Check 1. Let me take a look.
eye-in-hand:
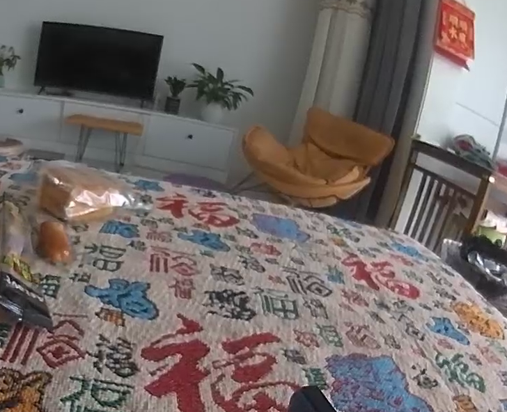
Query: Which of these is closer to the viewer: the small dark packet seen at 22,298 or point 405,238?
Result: small dark packet seen at 22,298
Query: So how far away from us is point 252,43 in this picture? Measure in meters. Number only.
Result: 2.93
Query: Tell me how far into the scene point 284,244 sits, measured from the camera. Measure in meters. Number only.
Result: 0.57
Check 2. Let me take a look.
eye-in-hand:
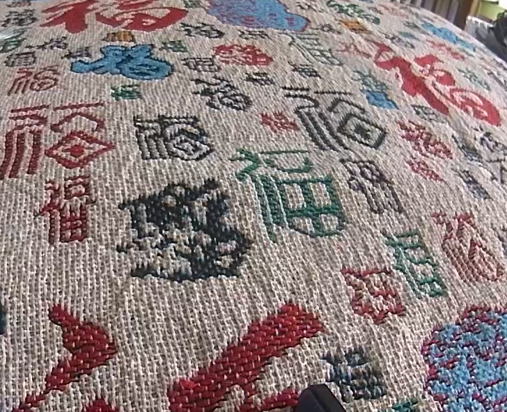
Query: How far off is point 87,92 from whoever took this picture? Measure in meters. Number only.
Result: 0.22
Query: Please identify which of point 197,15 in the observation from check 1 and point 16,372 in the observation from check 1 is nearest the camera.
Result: point 16,372 in the observation from check 1
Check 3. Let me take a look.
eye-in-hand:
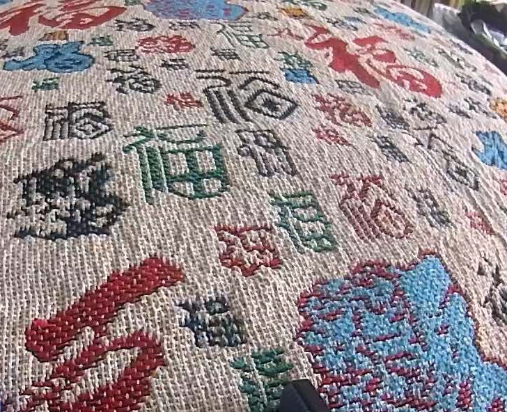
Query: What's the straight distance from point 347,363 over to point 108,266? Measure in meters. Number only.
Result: 0.09
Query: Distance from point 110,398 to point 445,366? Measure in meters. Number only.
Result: 0.11
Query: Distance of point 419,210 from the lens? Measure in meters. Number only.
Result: 0.20
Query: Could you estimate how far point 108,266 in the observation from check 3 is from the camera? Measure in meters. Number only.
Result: 0.14
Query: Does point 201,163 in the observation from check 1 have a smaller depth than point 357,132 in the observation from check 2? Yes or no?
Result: No
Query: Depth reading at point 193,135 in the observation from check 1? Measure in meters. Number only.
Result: 2.86
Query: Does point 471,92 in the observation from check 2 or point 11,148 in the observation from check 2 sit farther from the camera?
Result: point 471,92 in the observation from check 2
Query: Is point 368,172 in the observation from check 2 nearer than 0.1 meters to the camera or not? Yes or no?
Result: No
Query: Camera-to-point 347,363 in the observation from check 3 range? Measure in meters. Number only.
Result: 0.13
